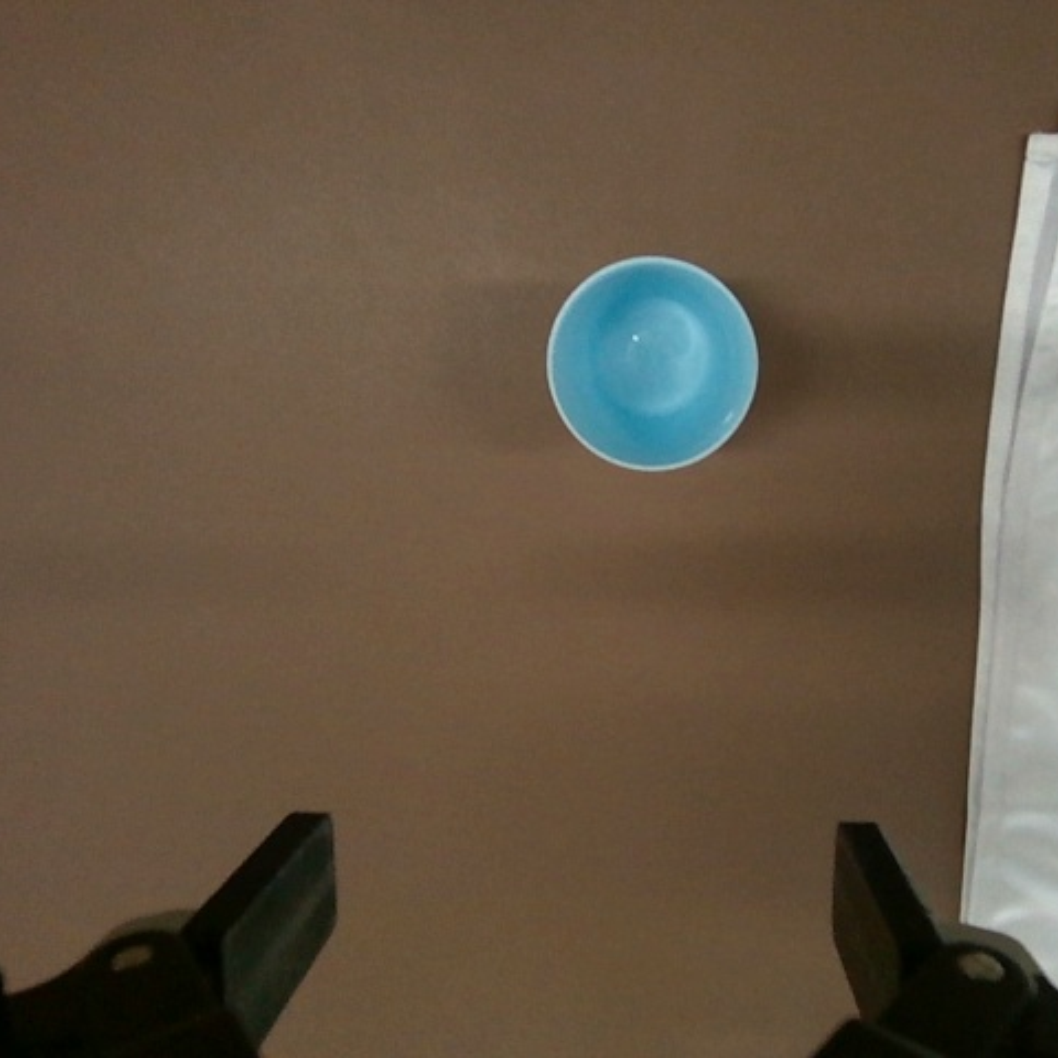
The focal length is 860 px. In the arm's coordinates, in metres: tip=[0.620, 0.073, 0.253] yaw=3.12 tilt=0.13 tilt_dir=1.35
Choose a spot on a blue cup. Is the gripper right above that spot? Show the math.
Blue cup: at (653, 364)
Where the gripper would land: (631, 553)
Gap right in the image ≈ 0.012 m
Gap up in the image ≈ 0.089 m
Image right, in the arm's axes = (cos(yaw), sin(yaw)) = (cos(3.12), sin(3.12)) = (-1.000, 0.022)
Image up, in the arm's axes = (-sin(yaw), cos(yaw)) = (-0.022, -1.000)
Move = gap right · image right + gap up · image up = 0.012 · (-1.000, 0.022) + 0.089 · (-0.022, -1.000) = (-0.014, -0.089) m
New position = tip + move = (0.620, 0.073) + (-0.014, -0.089) = (0.606, -0.016) m
Length of the move = √((-0.014)² + (-0.089)²) = 0.090 m
Lined up (within 0.02 m)? 0.090 ≥ 0.02, so no
